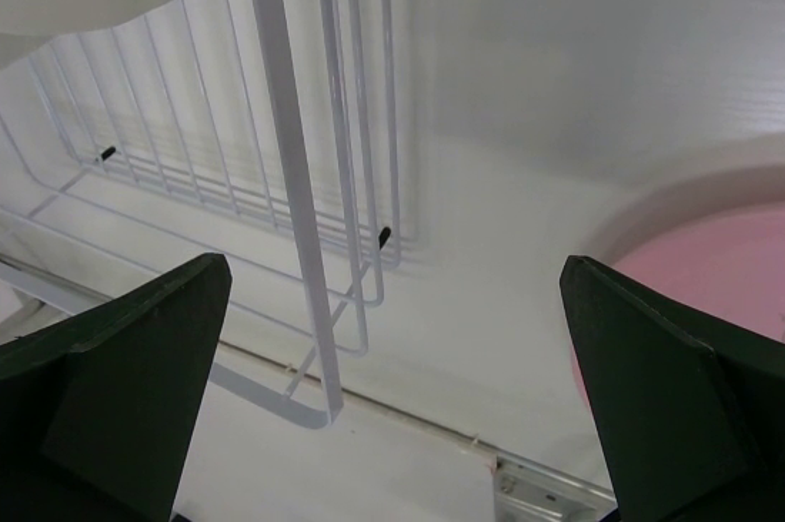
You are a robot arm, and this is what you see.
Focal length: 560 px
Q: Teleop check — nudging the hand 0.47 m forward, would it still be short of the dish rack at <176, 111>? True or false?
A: False
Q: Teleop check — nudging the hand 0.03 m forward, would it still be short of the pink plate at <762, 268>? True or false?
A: True
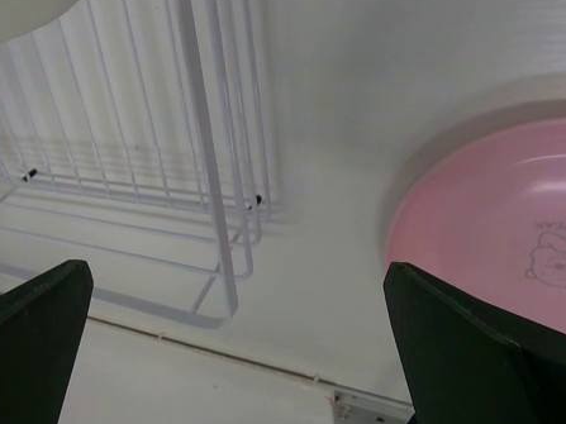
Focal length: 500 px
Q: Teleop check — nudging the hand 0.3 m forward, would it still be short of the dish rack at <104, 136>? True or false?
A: False
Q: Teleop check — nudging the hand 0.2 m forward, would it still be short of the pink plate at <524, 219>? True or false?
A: False
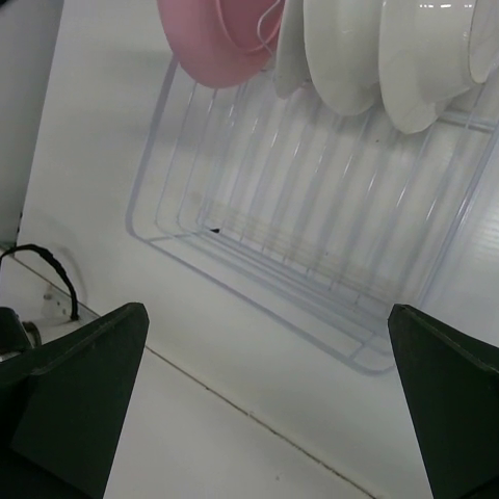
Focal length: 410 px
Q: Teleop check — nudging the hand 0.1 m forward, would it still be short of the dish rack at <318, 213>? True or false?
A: True
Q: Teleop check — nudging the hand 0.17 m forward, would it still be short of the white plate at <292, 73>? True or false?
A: True
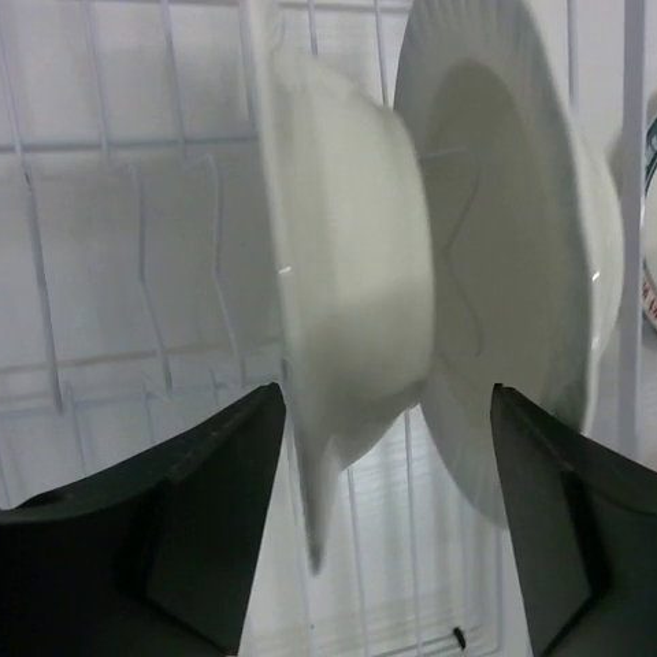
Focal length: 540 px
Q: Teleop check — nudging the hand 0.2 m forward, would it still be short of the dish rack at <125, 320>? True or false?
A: False
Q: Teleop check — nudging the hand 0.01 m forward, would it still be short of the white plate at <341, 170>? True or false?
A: True
